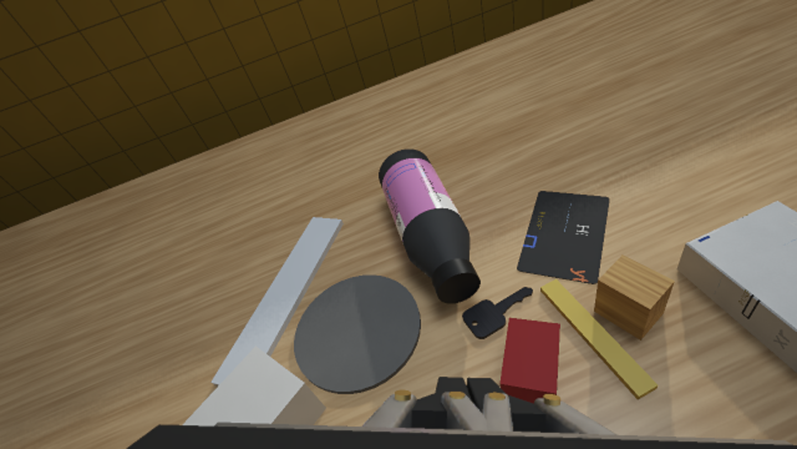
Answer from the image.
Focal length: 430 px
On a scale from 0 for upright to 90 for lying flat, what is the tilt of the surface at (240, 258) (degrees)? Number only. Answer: 90
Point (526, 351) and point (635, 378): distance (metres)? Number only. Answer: 0.061
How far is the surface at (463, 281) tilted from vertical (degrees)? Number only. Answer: 0
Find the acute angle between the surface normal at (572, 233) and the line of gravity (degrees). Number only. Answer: 0
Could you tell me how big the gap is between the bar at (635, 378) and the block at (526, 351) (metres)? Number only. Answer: 0.014
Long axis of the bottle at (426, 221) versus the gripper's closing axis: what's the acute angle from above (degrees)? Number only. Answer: 73
